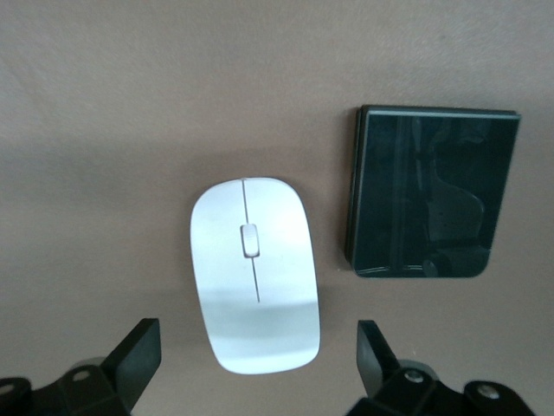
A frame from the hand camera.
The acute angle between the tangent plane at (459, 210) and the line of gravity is 90°.
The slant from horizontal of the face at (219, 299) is 2°.
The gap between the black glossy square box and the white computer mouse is 1.9 centimeters.
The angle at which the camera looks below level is 74°.
